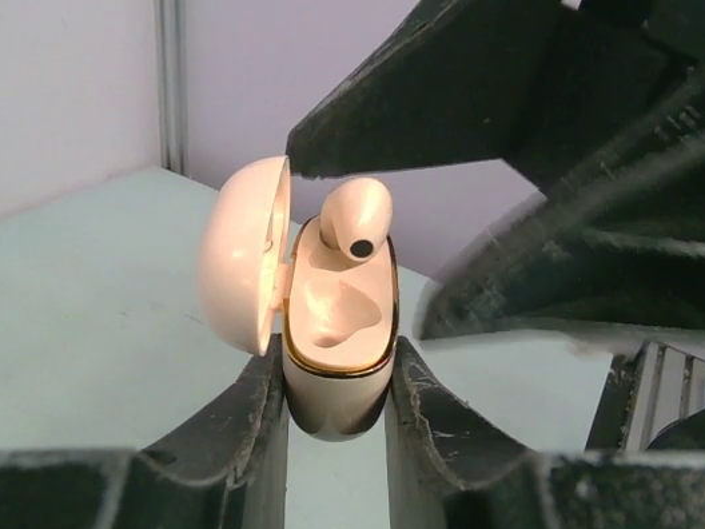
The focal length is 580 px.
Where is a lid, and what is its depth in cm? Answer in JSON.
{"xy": [242, 271], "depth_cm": 10.0}
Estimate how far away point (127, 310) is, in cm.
58.8
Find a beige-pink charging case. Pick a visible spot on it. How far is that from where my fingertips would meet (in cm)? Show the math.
Where the fingertips would meet: pixel (344, 347), depth ≈ 14.9 cm
Beige-pink charging case: pixel (331, 294), depth ≈ 11.8 cm
Forward = object depth − fingertip depth = 11.8 − 14.9 = -3.1 cm
Right of the fingertips ≈ -0.2 cm
Down from the fingertips ≈ -1.5 cm
Total distance = √(forward² + right² + down²) = √((-3.1)² + (-0.2)² + (-1.5)²) = 3.4 cm
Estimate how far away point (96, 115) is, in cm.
76.4
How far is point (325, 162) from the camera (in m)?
0.154
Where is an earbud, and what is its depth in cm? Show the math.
Position in the image: (355, 218)
Edges: (344, 254), (369, 178)
Span in the image = √((369 − 344)² + (254 − 178)²) = 80 px
True span ≈ 1.8 cm
Distance from the camera = focal length × true span ÷ span in the image = 580 × 1.8 ÷ 80 = 13.1 cm
